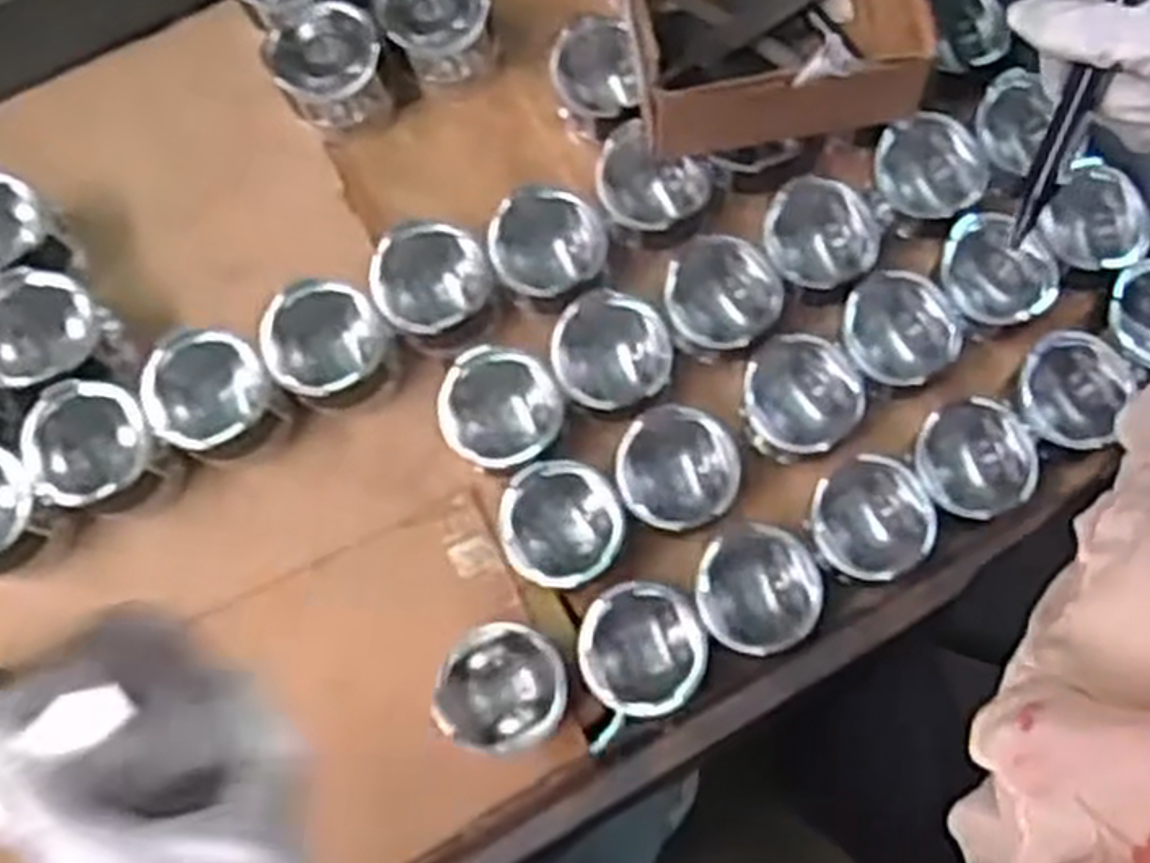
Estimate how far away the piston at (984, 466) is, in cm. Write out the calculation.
Edges: (914, 459), (1040, 459)
True size: about 8.9 cm
Size in pixels = 1040 - 914 = 126 px
Focal length: about 1240 px
Distance = focal length * true size / size in pixels = 1240 * 8.9 / 126 = 87.6 cm
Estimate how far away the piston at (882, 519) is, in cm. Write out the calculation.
Edges: (874, 455), (874, 586)
True size: about 9.2 cm
Size in pixels = 586 - 455 = 131 px
Distance = focal length * true size / size in pixels = 1240 * 9.2 / 131 = 87.1 cm
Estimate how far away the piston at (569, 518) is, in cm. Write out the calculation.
Edges: (562, 460), (562, 592)
True size: about 9.2 cm
Size in pixels = 592 - 460 = 132 px
Distance = focal length * true size / size in pixels = 1240 * 9.2 / 132 = 86.4 cm
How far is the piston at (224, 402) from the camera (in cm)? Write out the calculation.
Edges: (139, 403), (289, 403)
True size: about 10.5 cm
Size in pixels = 289 - 139 = 150 px
Distance = focal length * true size / size in pixels = 1240 * 10.5 / 150 = 86.8 cm
